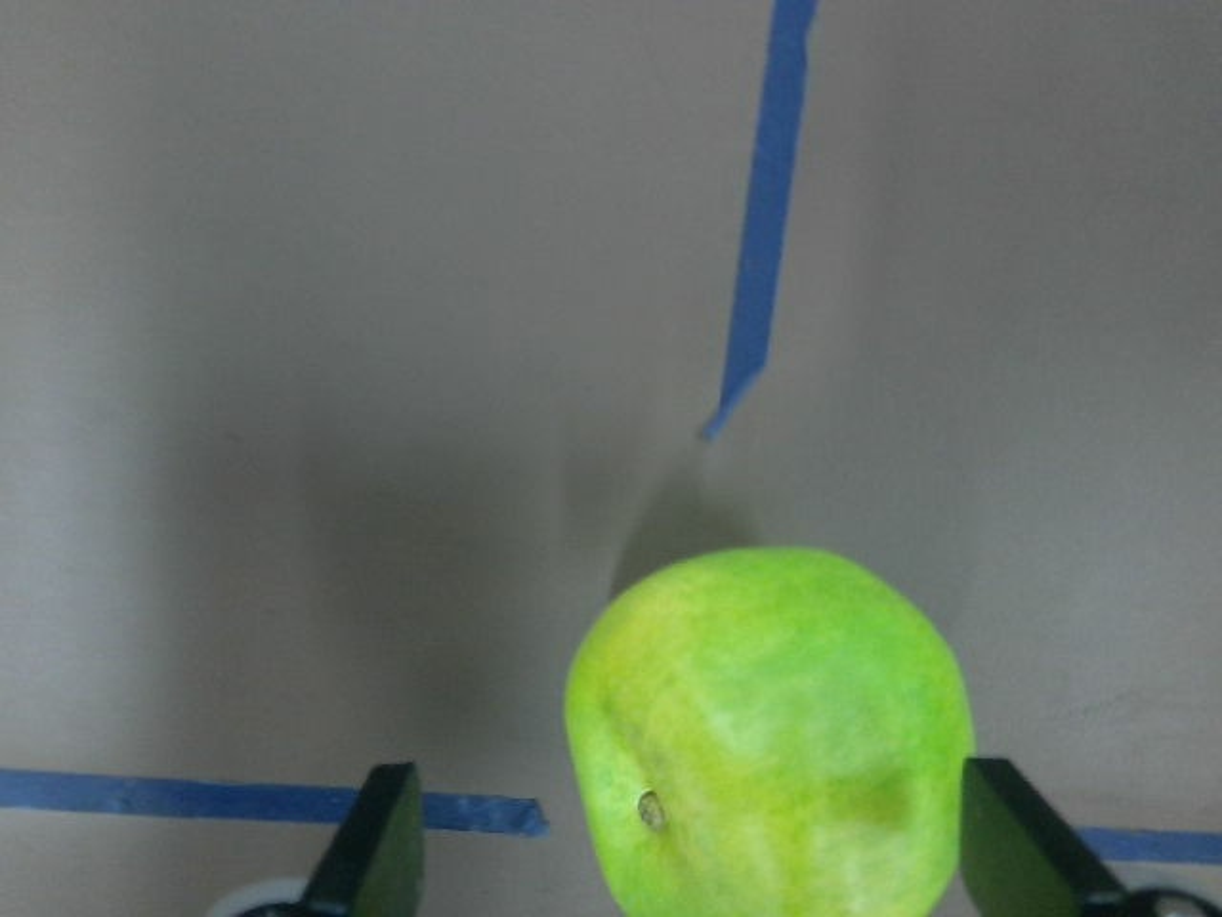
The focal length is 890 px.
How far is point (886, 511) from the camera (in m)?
0.219
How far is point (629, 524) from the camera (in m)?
0.214
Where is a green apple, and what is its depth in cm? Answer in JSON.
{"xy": [770, 717], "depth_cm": 15.3}
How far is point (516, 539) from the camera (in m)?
0.211
